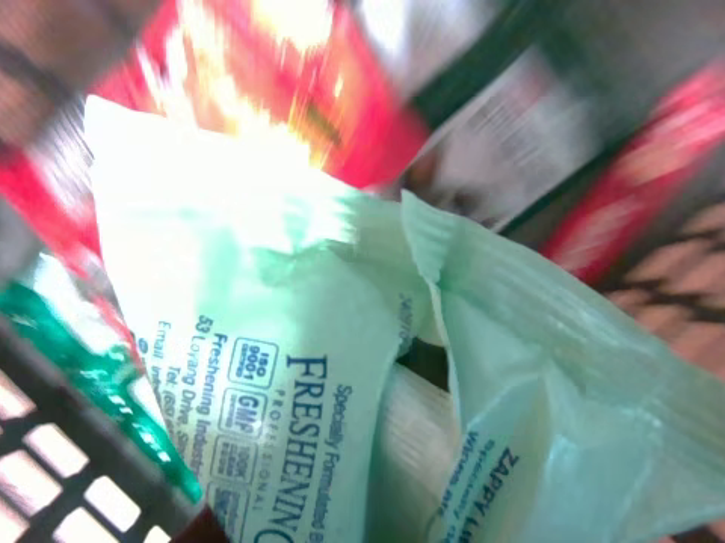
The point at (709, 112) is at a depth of 25.0cm.
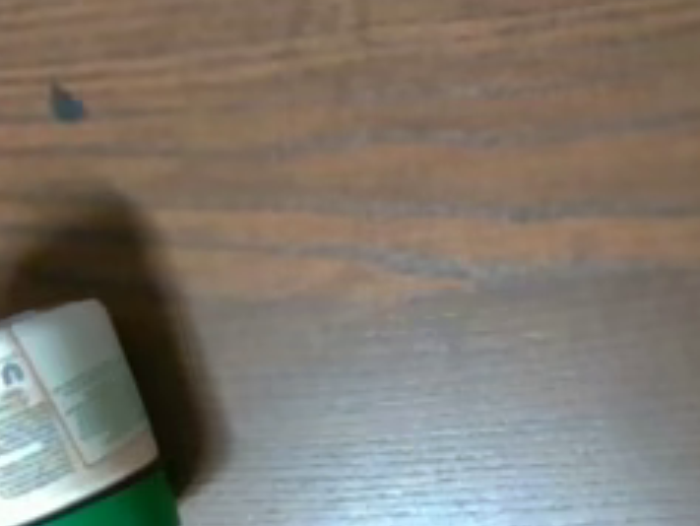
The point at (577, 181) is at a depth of 30.7cm.
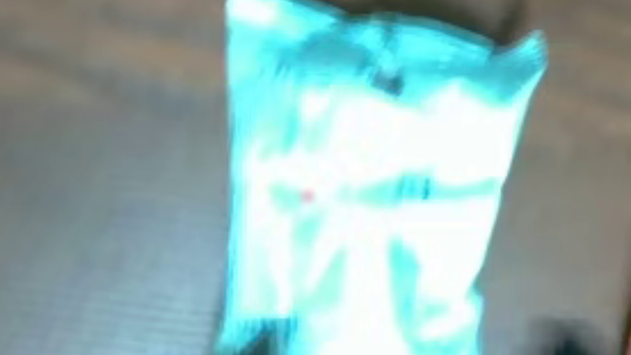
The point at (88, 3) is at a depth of 20.5cm.
